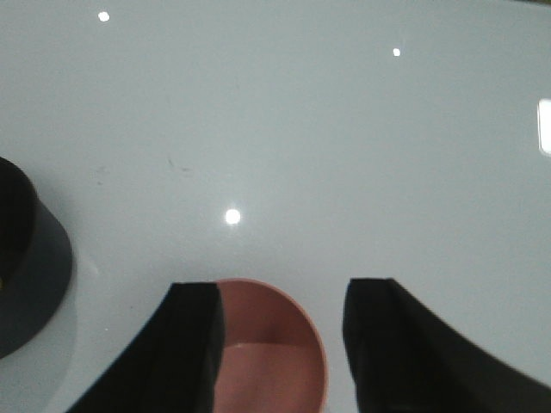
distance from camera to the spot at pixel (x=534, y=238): 42 centimeters.
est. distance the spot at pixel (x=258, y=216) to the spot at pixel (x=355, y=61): 27 centimeters.
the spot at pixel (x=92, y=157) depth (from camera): 48 centimeters.
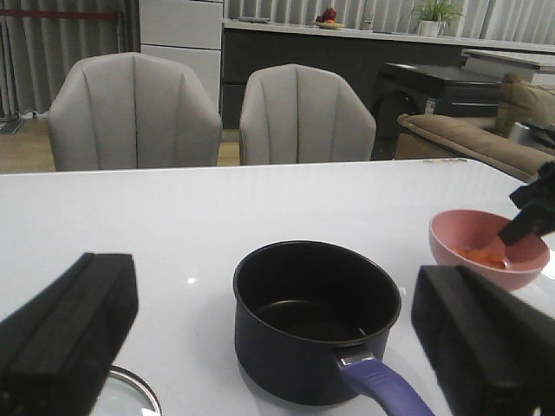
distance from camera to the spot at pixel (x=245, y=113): 130 centimeters.
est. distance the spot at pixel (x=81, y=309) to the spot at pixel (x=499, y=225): 58 centimeters.
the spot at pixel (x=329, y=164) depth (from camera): 104 centimeters.
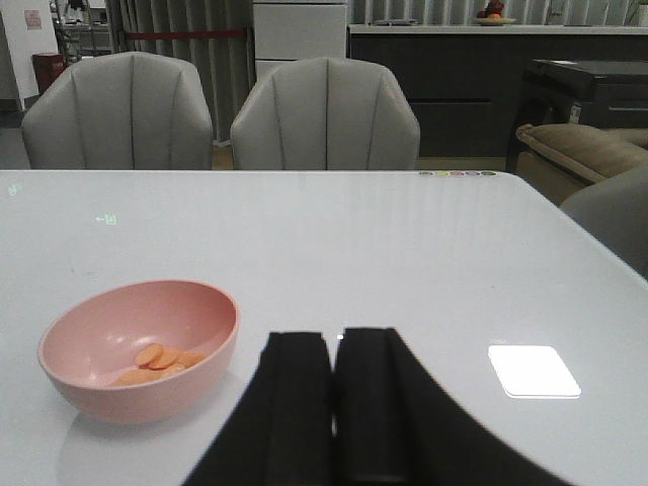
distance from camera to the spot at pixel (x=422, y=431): 8 centimeters.
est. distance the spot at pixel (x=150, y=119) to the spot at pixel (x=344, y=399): 136 centimeters.
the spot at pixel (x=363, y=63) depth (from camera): 132 centimeters.
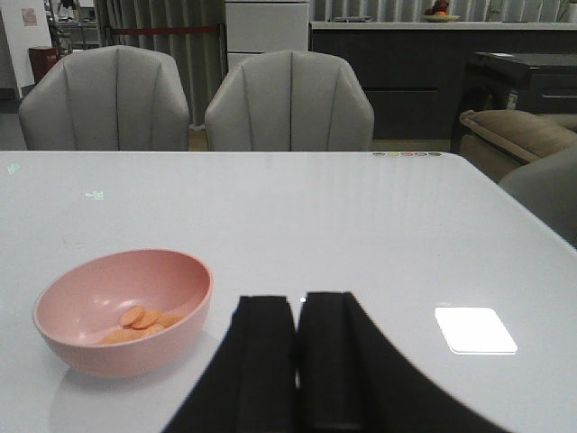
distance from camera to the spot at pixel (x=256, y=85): 128 centimeters.
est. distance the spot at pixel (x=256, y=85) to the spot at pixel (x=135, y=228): 79 centimeters.
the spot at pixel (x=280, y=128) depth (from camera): 131 centimeters.
